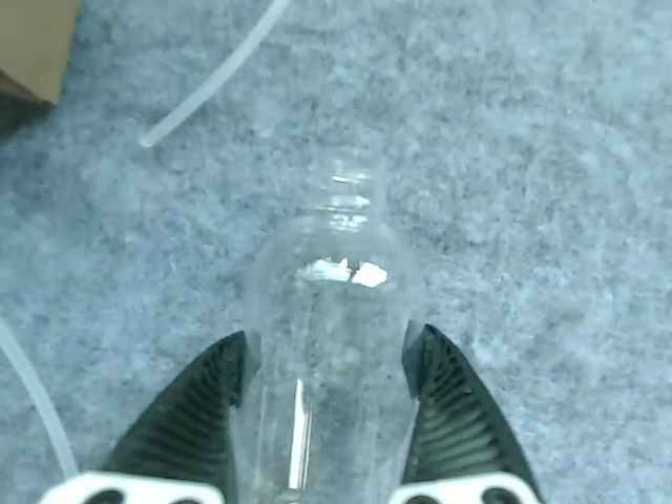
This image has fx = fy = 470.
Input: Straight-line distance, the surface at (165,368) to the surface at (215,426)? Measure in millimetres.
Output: 53
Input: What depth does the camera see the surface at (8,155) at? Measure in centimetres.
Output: 13.5
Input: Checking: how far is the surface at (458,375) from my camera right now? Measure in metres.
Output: 0.106
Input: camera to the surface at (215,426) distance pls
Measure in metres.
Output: 0.095
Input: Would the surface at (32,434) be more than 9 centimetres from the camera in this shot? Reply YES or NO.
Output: YES.
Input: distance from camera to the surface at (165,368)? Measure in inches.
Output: 5.5
